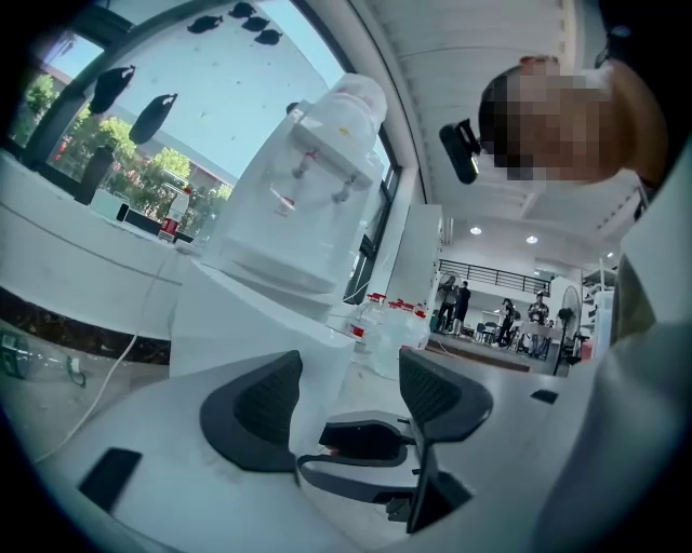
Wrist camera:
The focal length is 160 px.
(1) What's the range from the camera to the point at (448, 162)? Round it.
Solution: roughly 2.1 m
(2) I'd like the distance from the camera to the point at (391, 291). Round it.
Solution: roughly 1.8 m
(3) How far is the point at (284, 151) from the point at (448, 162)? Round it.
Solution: roughly 2.9 m
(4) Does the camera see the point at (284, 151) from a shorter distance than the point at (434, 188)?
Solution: yes
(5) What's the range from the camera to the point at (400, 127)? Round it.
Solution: roughly 1.6 m
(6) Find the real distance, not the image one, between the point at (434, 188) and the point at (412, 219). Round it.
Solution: roughly 1.5 m
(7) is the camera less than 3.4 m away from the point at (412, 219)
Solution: yes
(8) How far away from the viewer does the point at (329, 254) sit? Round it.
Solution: roughly 0.4 m
